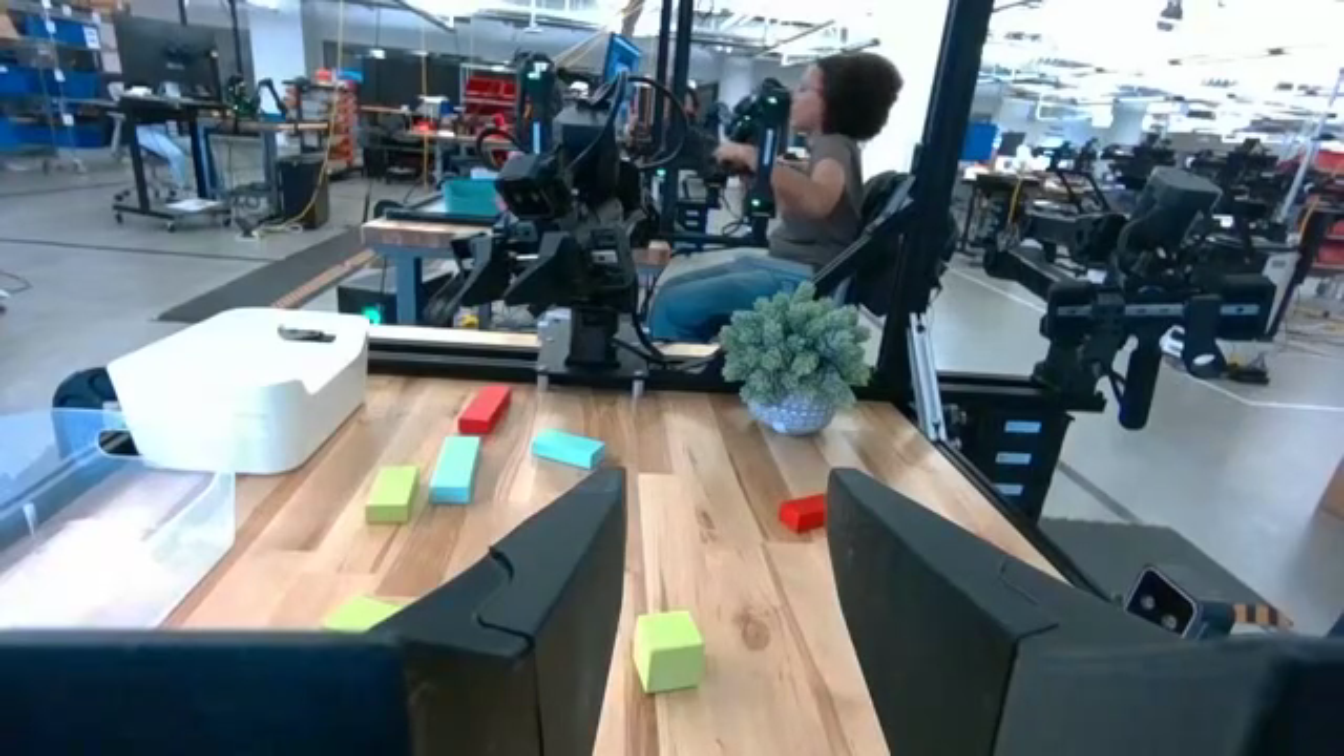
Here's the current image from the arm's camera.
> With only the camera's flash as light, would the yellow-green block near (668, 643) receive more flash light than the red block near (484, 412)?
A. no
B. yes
B. yes
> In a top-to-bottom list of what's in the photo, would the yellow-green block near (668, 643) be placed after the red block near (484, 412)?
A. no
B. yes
B. yes
